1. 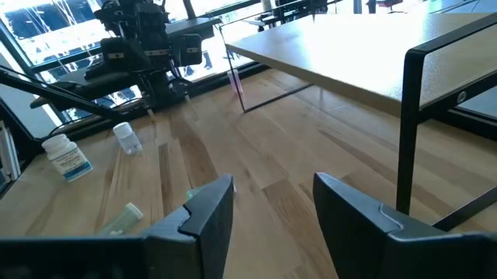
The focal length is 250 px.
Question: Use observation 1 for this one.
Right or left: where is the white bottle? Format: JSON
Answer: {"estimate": "left"}

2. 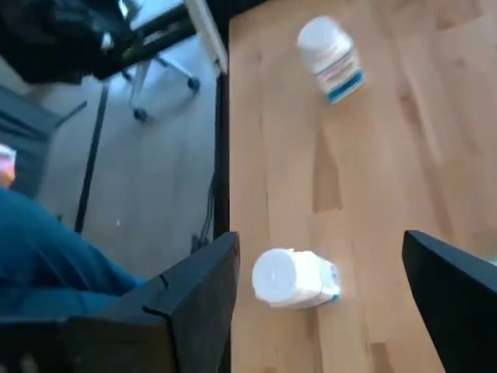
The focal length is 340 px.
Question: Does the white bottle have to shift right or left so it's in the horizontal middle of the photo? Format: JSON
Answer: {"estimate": "left"}

